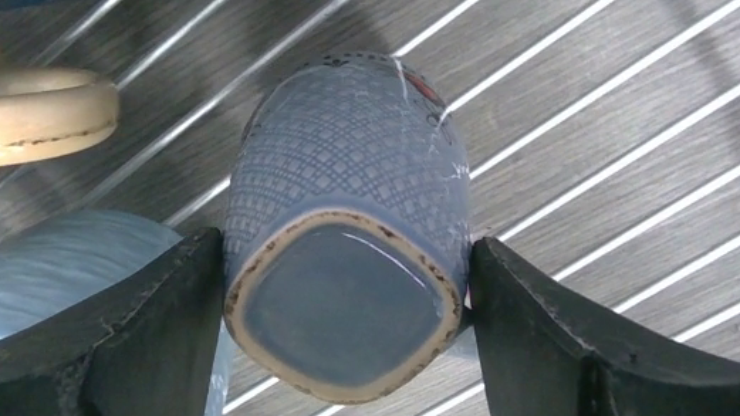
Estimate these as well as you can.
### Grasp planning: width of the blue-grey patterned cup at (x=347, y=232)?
About 5.3 cm

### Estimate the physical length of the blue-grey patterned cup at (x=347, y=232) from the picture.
About 8.5 cm

